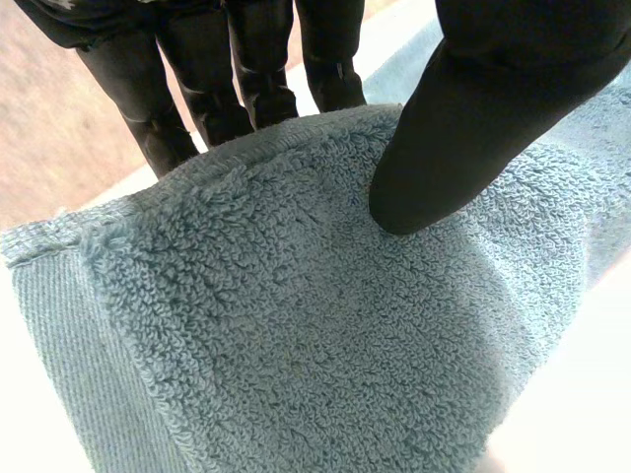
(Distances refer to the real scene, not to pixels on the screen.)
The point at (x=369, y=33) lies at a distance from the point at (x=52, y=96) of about 49.7 cm.
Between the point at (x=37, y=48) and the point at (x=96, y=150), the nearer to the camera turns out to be the point at (x=37, y=48).
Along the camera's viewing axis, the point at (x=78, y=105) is 57.6 cm out.
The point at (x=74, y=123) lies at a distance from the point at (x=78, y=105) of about 2.7 cm.
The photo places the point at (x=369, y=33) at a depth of 64.1 cm.
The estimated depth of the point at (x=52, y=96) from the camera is 55.6 cm.
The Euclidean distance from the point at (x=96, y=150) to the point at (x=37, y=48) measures 15.0 cm.
